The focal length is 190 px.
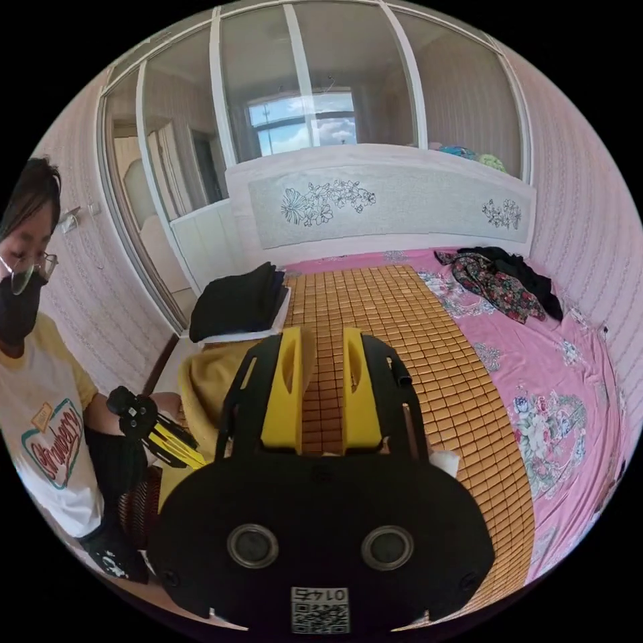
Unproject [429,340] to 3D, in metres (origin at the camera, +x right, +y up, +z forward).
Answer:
(0.297, -0.033, 0.473)

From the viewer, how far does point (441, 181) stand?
0.623 m

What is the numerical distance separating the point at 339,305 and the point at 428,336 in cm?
29.5

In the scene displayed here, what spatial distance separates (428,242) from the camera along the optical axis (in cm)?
81.9

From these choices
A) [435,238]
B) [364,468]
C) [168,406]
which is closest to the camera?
[364,468]

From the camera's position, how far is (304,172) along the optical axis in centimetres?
62.4

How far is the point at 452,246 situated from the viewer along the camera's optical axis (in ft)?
2.694

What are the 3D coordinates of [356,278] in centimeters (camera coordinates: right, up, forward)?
(13.8, 19.9, 72.8)

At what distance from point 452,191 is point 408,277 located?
0.556 m

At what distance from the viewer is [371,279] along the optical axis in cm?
71.2

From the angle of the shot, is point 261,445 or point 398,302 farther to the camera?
point 398,302

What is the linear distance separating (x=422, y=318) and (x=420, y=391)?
254mm

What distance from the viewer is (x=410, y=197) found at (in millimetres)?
688

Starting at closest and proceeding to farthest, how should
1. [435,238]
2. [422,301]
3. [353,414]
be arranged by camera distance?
[353,414]
[422,301]
[435,238]

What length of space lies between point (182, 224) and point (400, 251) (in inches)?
49.12

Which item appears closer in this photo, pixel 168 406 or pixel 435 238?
pixel 168 406

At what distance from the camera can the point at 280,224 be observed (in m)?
0.760

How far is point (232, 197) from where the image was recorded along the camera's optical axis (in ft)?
2.181

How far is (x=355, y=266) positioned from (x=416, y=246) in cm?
36.9

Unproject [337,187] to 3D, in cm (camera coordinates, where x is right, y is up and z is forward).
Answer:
(6.7, 60.3, 66.9)

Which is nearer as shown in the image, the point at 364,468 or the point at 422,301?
the point at 364,468

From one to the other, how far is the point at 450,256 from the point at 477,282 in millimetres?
237

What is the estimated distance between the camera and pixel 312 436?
33.9 centimetres
